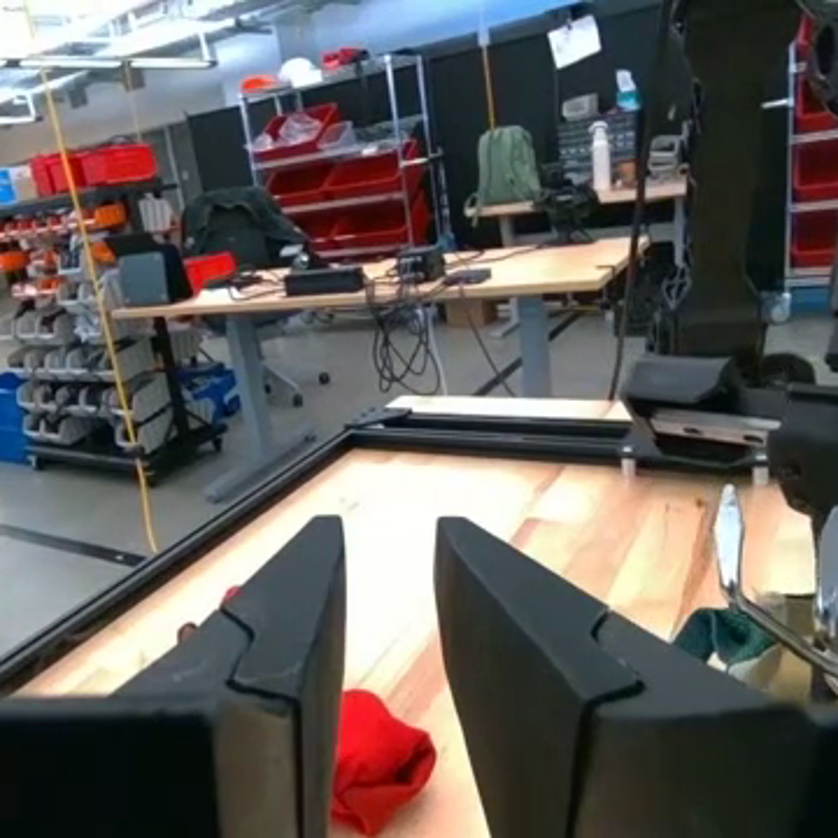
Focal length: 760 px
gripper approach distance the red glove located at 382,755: 19.5 cm
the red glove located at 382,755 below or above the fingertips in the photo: below
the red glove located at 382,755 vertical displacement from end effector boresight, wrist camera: 22.2 cm down
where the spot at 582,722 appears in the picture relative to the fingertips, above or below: below
